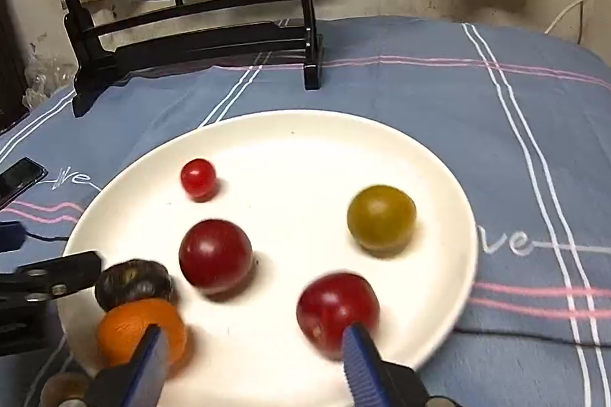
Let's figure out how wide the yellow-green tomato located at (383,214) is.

0.039 m

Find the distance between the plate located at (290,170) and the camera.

0.302 m

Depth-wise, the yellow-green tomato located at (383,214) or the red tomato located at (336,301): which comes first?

The red tomato

